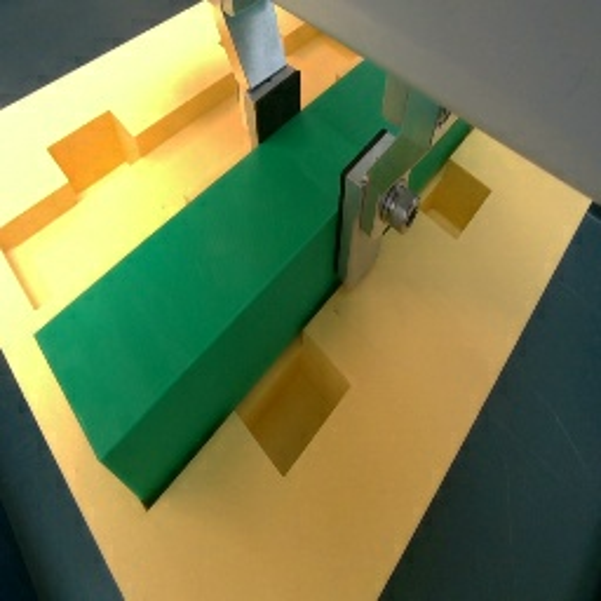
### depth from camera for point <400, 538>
10.5 cm

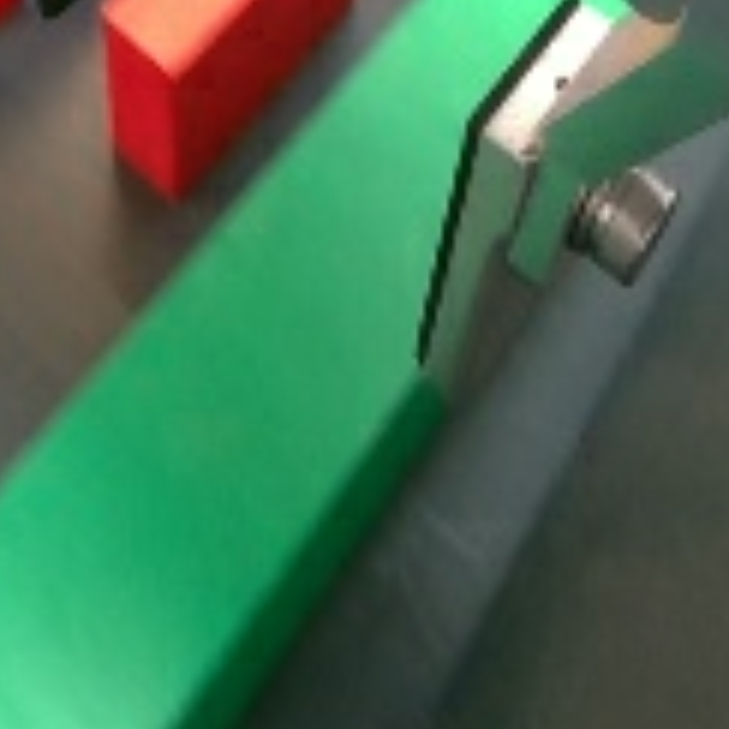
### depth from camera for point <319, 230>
15.8 cm

